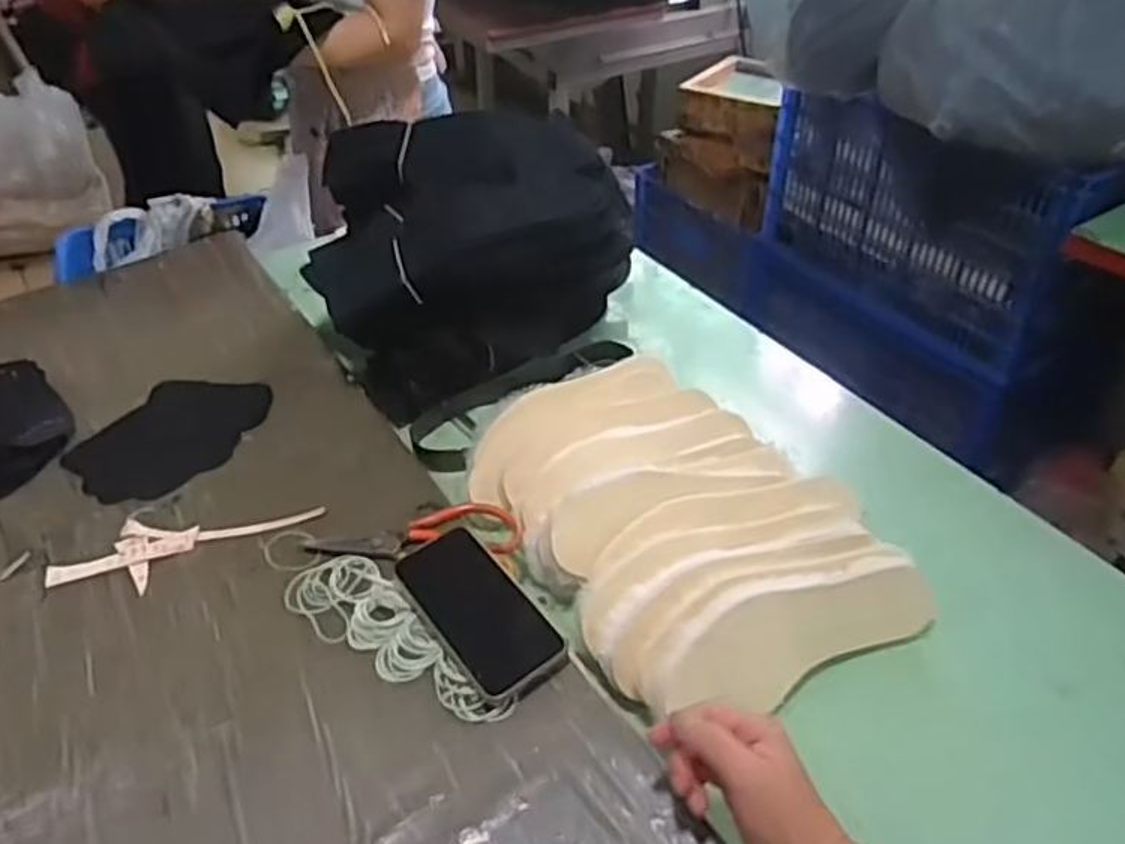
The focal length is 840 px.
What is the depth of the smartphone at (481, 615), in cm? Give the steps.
Edge pixels: (424, 543), (537, 682)
Physical span across the line of sight ≈ 14.4 cm
Span in the image = √((537 - 424)² + (682 - 543)²) = 179 px
Distance from the camera = focal length · physical span / span in the image = 840 · 14.4 / 179 = 67.6 cm
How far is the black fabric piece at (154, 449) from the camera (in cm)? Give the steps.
Edge pixels: (101, 503), (263, 383)
Physical span across the line of sight ≈ 21.3 cm
Span in the image = √((263 - 101)² + (503 - 383)²) = 202 px
Distance from the camera = focal length · physical span / span in the image = 840 · 21.3 / 202 = 88.6 cm
